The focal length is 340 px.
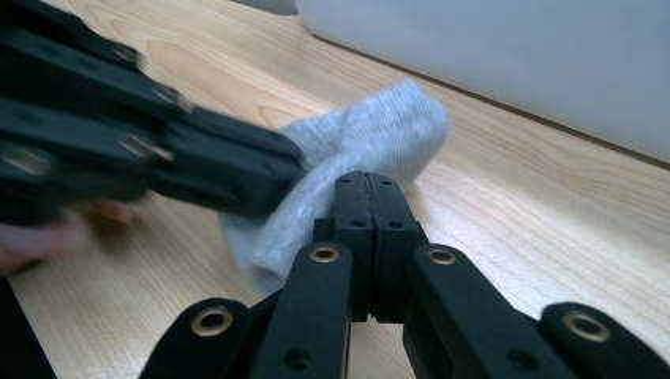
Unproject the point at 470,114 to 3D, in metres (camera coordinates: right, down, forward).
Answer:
(0.068, -0.038, 0.173)

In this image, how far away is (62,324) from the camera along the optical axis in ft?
0.44

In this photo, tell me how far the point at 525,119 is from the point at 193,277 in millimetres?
168

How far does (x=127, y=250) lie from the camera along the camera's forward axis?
15.1 cm

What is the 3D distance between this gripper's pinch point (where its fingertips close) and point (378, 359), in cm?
5.1

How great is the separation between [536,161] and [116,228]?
0.635ft

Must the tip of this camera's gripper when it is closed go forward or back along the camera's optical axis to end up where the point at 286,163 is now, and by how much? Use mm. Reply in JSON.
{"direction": "back", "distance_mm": 17}

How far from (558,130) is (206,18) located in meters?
0.25

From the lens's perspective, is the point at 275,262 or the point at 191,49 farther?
the point at 191,49

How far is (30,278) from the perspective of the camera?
0.15 metres

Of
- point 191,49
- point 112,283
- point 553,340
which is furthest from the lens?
point 191,49

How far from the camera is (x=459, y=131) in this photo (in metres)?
0.17

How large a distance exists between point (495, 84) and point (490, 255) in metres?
0.08

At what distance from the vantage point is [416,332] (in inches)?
2.78

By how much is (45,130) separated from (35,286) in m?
0.10

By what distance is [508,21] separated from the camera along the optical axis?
13.9 cm

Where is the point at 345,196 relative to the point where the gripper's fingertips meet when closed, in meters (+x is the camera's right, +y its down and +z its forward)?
(-0.006, -0.005, -0.030)

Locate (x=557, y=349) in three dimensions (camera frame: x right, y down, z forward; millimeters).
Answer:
(35, 25, 53)

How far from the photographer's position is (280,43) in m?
0.23

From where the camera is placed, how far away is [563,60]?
0.14 m

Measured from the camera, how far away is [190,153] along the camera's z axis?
9.5 centimetres

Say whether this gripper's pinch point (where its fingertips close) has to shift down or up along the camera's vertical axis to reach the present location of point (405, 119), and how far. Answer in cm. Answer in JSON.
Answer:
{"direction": "up", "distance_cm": 2.6}

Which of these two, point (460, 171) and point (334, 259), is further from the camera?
point (460, 171)

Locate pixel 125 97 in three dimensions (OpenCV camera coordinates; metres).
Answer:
(-0.064, -0.028, 0.104)

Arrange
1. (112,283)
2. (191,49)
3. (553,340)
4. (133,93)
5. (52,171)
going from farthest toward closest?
(191,49) > (112,283) > (133,93) > (52,171) > (553,340)

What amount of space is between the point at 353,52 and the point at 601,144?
0.459 ft
